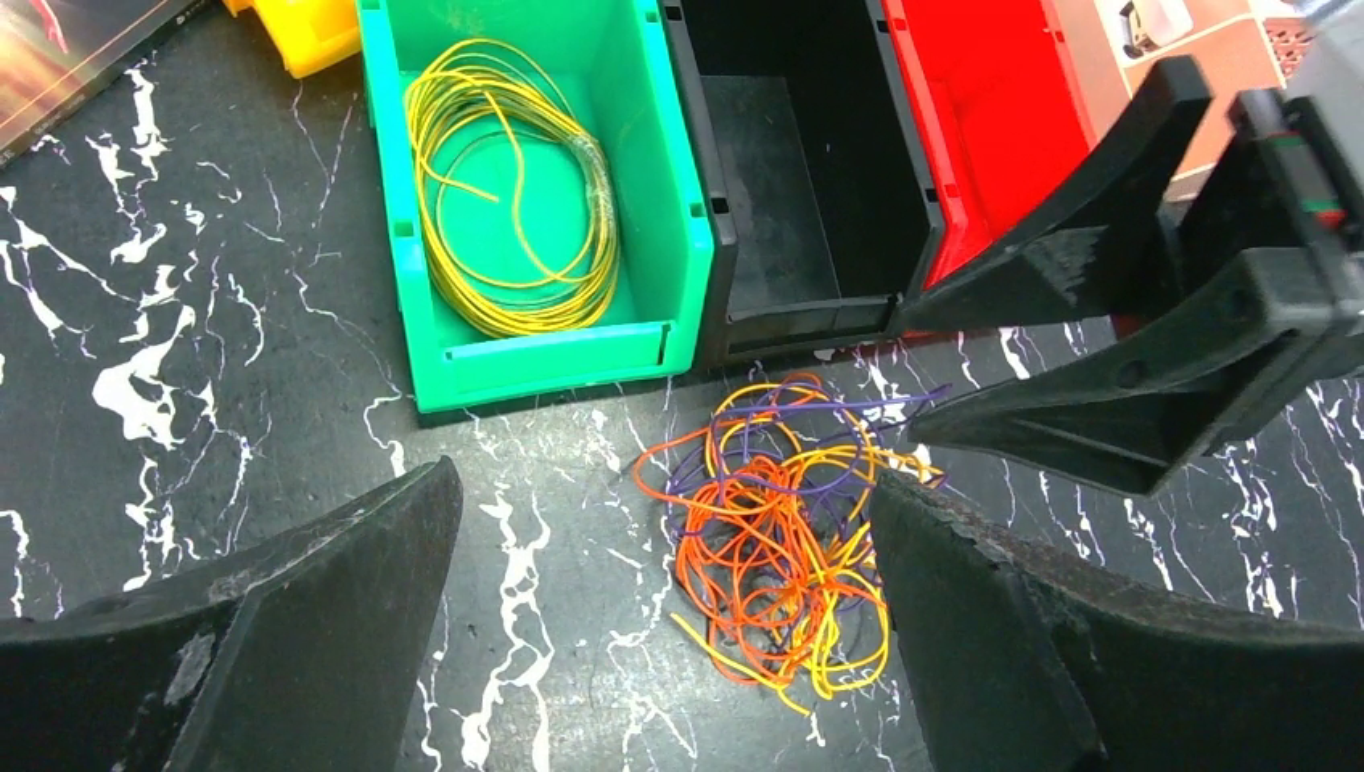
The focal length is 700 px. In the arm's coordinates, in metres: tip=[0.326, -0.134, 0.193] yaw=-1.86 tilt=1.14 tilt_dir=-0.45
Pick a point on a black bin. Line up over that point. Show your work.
Black bin: pixel (816, 177)
Going straight down, the gripper lands at: (530, 518)
Offset right in the picture ≈ 0.149 m
Offset up in the picture ≈ 0.193 m
Picture right, in the arm's axes = (cos(yaw), sin(yaw)) = (cos(-1.86), sin(-1.86)) = (-0.285, -0.958)
Picture up, in the arm's axes = (-sin(yaw), cos(yaw)) = (0.958, -0.285)
Move = offset right × picture right + offset up × picture up = 0.149 × (-0.285, -0.958) + 0.193 × (0.958, -0.285) = (0.142, -0.198) m
New position = tip + move = (0.326, -0.134) + (0.142, -0.198) = (0.468, -0.332) m
Distance to move = √(0.142² + (-0.198)²) = 0.244 m
Lined up before moving (within 0.02 m)? 0.244 ≥ 0.02, so no
